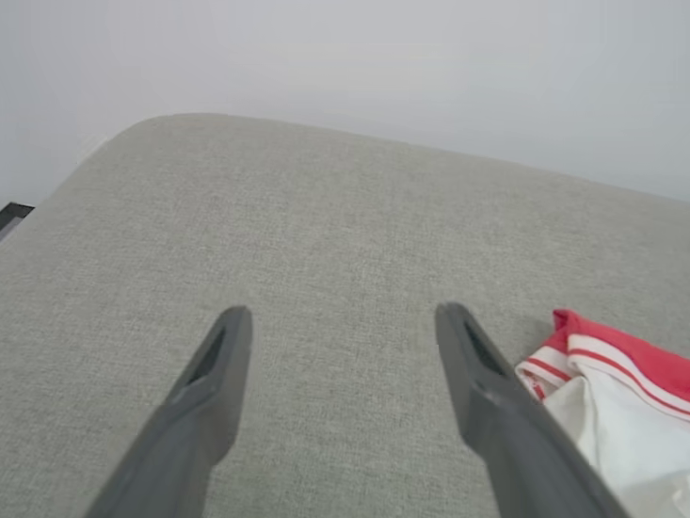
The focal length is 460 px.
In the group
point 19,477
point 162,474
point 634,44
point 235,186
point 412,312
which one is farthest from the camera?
point 634,44

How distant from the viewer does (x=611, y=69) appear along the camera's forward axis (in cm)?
50.6

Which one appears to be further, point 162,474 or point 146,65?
point 146,65

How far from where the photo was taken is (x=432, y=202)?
36.0cm

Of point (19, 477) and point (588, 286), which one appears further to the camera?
point (588, 286)

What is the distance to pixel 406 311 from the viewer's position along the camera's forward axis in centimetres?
26.9

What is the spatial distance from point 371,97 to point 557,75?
21.7 centimetres

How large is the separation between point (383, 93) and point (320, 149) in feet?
0.60

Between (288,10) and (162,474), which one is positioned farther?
(288,10)

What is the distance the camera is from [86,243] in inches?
11.68

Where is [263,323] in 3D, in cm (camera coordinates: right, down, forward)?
(-4.7, 3.6, 25.6)

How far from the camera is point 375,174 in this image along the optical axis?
15.26 inches

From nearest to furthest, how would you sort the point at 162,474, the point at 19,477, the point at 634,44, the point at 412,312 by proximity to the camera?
the point at 162,474 < the point at 19,477 < the point at 412,312 < the point at 634,44

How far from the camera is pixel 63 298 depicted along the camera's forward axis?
26.2 cm

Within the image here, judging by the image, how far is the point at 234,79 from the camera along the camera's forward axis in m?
0.56

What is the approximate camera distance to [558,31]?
487mm

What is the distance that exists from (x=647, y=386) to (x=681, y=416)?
0.066ft

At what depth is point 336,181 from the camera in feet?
1.23

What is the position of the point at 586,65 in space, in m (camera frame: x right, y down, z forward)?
(0.272, -0.219, 0.508)

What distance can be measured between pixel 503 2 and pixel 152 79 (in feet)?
1.39

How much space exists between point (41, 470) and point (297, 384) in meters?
0.12

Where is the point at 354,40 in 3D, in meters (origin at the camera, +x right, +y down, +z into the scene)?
(0.009, -0.249, 0.514)

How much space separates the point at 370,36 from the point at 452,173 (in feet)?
0.72
